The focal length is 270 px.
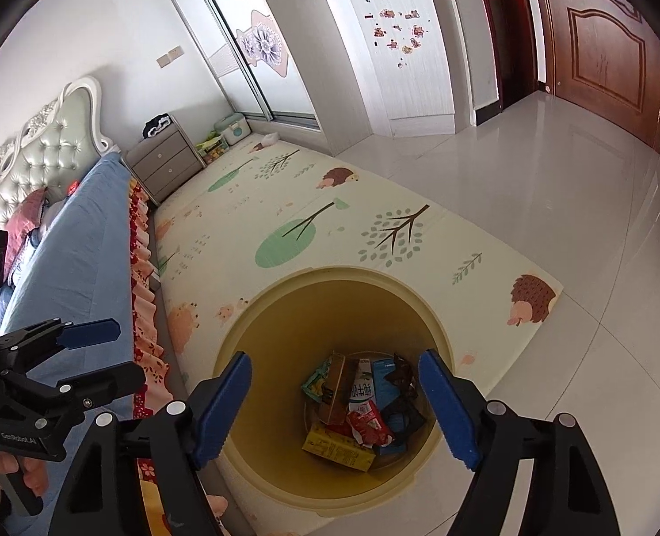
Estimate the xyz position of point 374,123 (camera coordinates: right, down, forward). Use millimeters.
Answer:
(193, -645, 1081)

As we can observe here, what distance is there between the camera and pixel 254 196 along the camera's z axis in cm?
107.6

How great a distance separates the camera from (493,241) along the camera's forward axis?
59.6 cm

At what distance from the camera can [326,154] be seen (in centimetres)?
112.6

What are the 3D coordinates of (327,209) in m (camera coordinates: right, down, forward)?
(-0.009, -0.188, 0.862)

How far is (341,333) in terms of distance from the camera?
1.464 feet

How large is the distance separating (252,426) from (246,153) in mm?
1508

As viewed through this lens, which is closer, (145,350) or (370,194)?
(145,350)

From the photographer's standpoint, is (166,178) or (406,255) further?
(166,178)

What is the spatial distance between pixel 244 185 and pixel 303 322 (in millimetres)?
980

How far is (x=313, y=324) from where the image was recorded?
1.353 ft

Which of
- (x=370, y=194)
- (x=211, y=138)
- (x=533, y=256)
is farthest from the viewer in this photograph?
(x=211, y=138)

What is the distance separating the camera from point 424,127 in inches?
38.43

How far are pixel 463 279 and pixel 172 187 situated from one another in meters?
1.744

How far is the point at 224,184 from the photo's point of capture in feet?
4.204

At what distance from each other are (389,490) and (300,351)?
29.5cm

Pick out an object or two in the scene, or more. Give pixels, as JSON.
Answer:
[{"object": "blue-sheeted bed", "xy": [69, 261]}]

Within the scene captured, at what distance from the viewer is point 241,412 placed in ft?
1.015
